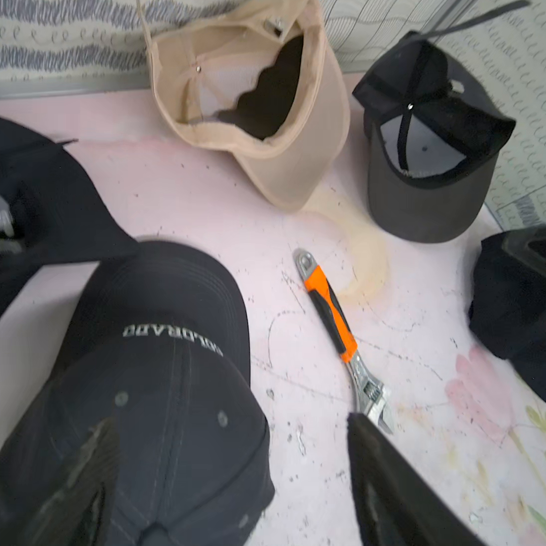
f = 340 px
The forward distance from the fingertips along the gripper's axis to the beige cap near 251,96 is 42.3 centimeters.
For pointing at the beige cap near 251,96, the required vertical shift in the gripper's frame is up.
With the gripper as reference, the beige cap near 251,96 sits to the right.
